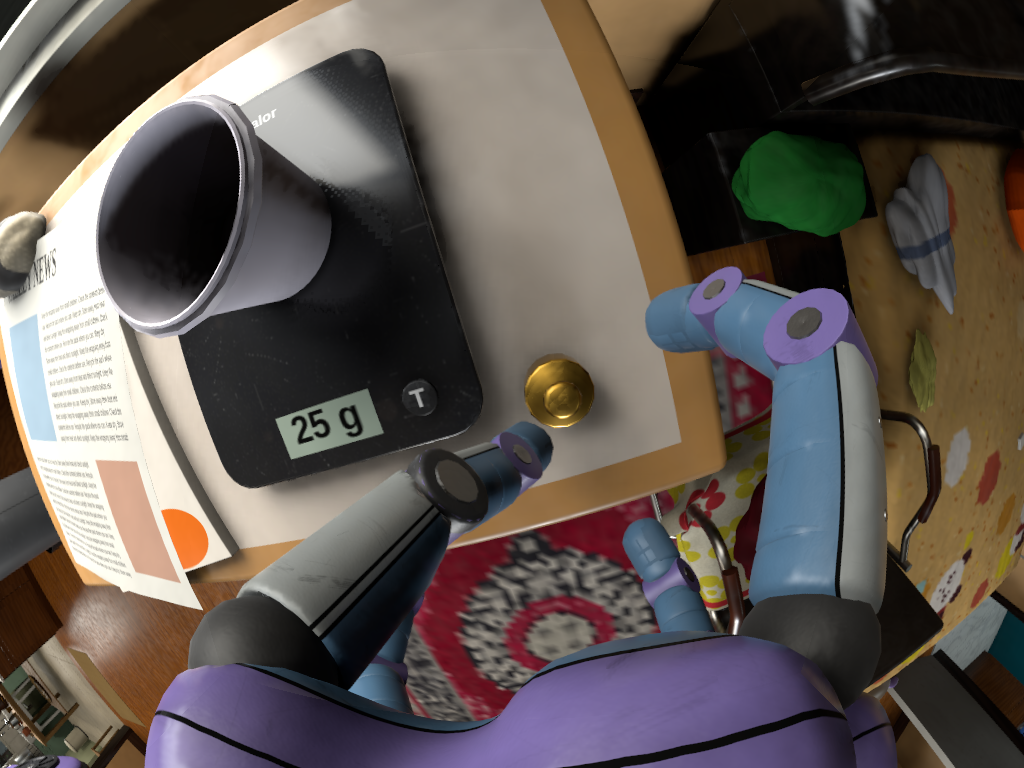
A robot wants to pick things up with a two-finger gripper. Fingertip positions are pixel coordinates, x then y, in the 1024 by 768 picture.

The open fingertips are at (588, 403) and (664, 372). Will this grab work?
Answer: No

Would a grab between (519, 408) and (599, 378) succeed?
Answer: Yes

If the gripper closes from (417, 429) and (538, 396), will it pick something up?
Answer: No

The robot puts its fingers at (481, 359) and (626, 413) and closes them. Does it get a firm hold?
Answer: Yes

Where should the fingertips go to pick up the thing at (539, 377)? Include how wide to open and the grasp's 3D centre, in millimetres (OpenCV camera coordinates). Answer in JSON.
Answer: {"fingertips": [[506, 408], [605, 363]], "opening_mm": 55, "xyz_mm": [22, 1, 215]}

